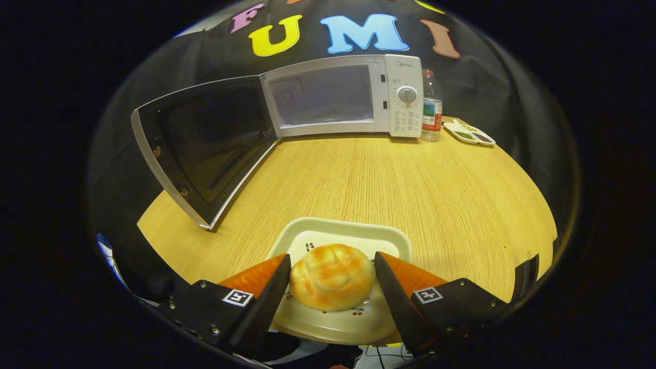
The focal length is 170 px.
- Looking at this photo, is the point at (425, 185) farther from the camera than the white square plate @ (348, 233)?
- yes
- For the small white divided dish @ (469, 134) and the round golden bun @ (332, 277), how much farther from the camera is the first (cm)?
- around 24.0 cm
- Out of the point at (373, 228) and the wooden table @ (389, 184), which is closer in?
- the point at (373, 228)
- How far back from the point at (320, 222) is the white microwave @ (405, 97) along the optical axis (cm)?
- around 8.0 cm
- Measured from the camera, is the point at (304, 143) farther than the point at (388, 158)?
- yes
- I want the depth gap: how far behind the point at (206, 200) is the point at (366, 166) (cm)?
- around 9.7 cm
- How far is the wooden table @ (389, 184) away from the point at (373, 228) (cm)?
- around 10.6 cm
